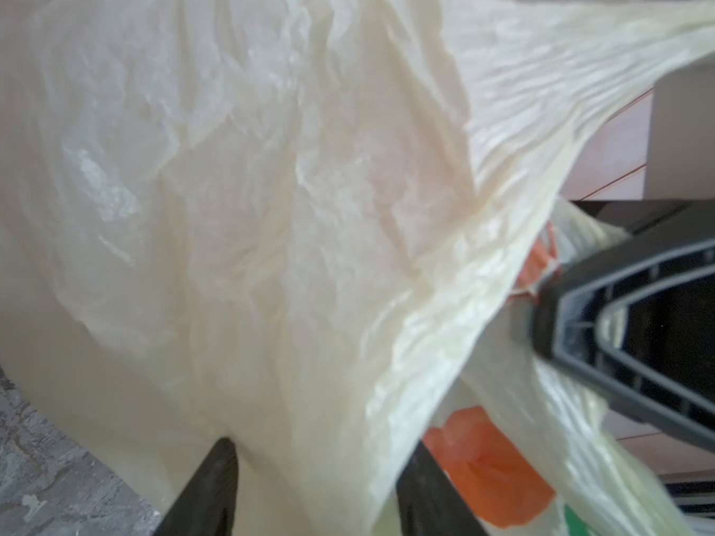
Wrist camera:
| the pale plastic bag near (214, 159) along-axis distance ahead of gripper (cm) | 2.0 |
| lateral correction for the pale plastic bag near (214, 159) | left |
